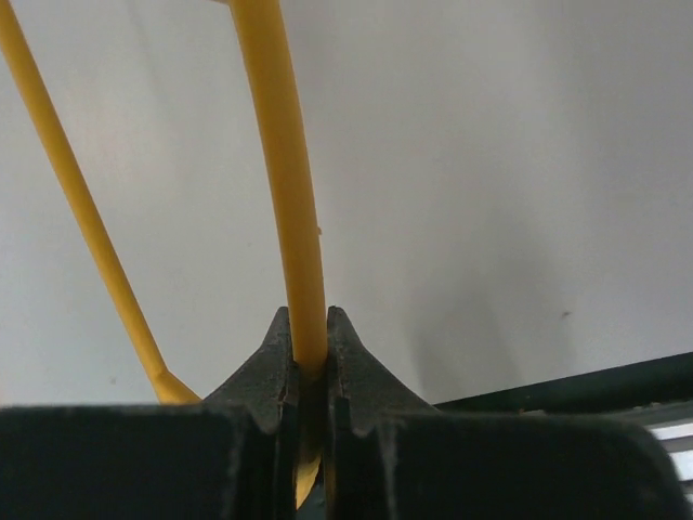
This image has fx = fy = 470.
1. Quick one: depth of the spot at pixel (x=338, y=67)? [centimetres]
Depth: 28.4 centimetres.
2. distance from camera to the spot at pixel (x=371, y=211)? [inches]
Around 11.7 inches.
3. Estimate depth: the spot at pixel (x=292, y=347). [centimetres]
Its depth is about 10.2 centimetres.
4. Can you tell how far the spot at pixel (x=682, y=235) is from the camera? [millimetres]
It's roughly 280 millimetres from the lens.
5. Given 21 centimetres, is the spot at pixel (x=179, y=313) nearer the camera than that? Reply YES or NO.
NO
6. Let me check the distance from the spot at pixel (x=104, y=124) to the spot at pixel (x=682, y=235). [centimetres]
Just about 36.9 centimetres.
